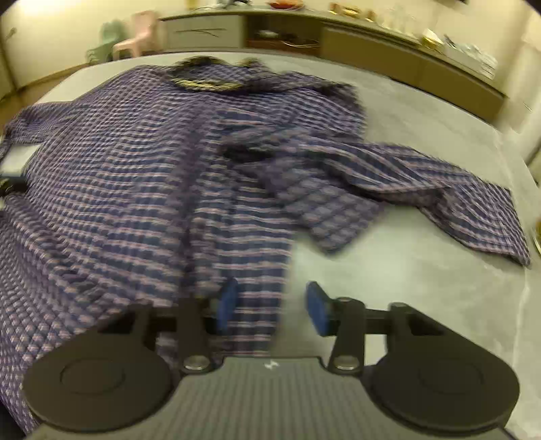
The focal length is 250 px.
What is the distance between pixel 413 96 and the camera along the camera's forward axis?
0.325 m

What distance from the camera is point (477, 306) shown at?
0.130 m

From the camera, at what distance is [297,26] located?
1175 millimetres

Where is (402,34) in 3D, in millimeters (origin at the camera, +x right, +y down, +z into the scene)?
(768, -1130, 976)

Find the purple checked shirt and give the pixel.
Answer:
(135, 169)

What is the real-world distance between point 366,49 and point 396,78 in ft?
0.732

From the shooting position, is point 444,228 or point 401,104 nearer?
point 444,228

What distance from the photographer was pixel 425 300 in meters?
0.137

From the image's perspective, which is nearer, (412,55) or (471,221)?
(471,221)

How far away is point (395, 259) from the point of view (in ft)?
0.508

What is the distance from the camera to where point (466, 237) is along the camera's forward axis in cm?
16.3

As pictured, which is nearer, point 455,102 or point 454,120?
point 454,120

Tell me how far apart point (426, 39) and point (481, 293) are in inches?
62.45

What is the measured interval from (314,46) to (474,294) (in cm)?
153.3

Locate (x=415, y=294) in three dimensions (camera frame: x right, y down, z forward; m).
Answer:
(0.093, 0.040, 0.139)

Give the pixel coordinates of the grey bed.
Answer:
[423,271]

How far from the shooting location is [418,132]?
10.13 inches

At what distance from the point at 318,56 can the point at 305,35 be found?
21.5cm

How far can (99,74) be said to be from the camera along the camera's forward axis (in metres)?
0.407
